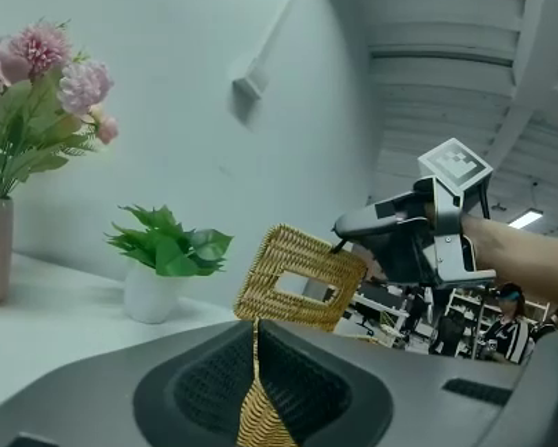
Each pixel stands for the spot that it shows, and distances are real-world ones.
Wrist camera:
measured distance the point at 418,82 to the point at 251,119 ... 1724 millimetres
the point at 296,50 camera range ... 685 millimetres
the point at 437,167 camera depth ... 208 millimetres
nearer of the point at 251,119 and the point at 418,82 ... the point at 251,119
est. distance the point at 233,64 to the point at 192,29 ... 150 millimetres
